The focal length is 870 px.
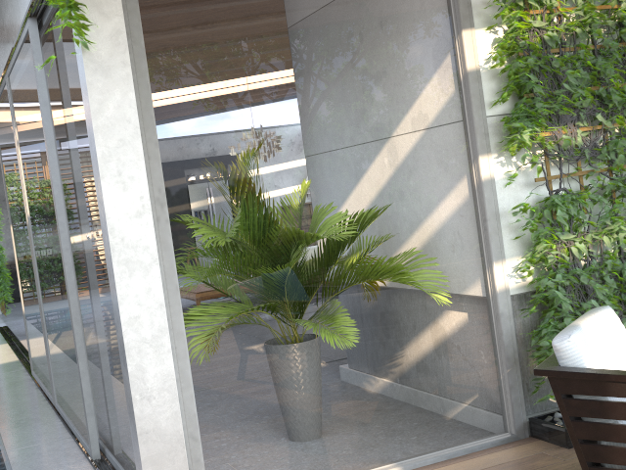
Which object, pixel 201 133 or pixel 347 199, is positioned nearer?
pixel 201 133

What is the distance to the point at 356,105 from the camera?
4.28m

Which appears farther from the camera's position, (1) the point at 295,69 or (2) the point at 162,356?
(1) the point at 295,69

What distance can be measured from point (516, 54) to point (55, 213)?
2.87 metres

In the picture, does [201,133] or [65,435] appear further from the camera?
[65,435]

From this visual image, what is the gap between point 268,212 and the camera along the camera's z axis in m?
4.09

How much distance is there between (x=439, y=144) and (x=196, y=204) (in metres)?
1.33

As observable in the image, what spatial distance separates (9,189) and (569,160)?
5.48 metres

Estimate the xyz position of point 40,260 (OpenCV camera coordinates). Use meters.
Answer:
(-2.06, 0.20, 6.45)

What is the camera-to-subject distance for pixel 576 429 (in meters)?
3.31

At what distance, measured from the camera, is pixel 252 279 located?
4.05 metres

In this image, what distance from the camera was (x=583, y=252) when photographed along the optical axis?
4548 millimetres

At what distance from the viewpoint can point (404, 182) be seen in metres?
4.39

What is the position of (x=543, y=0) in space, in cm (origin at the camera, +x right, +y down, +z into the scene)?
(117, -119, 447)

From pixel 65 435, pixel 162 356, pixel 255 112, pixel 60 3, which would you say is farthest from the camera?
pixel 65 435

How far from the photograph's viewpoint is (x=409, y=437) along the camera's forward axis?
14.4ft

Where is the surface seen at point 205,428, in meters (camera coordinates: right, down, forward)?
(-0.49, 0.88, 3.96)

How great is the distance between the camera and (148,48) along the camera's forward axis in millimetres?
3860

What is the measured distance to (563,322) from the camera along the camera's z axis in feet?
14.8

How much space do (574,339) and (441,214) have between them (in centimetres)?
126

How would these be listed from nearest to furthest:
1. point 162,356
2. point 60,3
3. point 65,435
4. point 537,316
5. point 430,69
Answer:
1. point 60,3
2. point 162,356
3. point 430,69
4. point 537,316
5. point 65,435

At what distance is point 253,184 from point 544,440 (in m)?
1.99

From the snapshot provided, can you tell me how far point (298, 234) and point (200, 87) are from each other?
2.74ft
